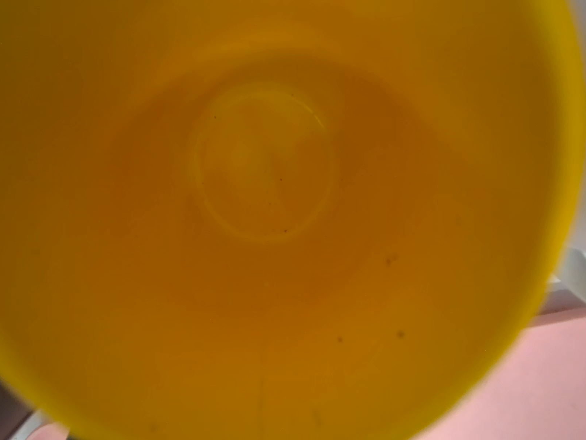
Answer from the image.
For pointing straight at the pink tray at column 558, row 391, is the needed shift up or down in the camera frame?
(A) up
(B) down
Answer: (B) down
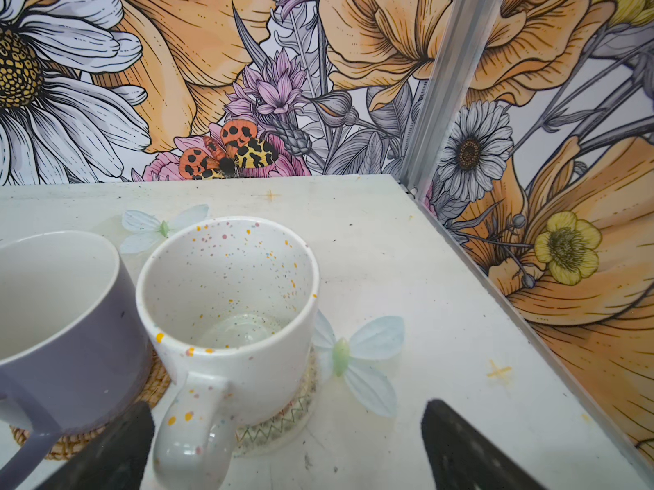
For pointing straight at the tan woven round, is the needed shift up or down in the camera frame?
(A) down
(B) up
Answer: (A) down
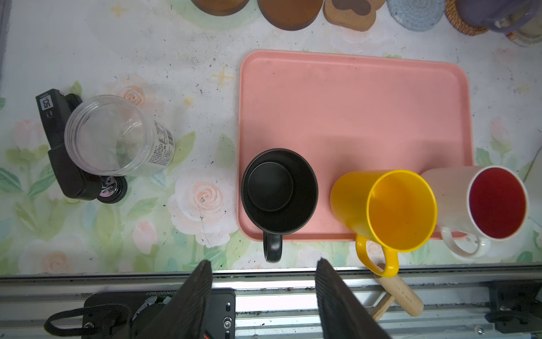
For pointing straight at the pink tray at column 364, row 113, is the needed shift up or down in the camera frame?
(A) down
(B) up
Answer: (B) up
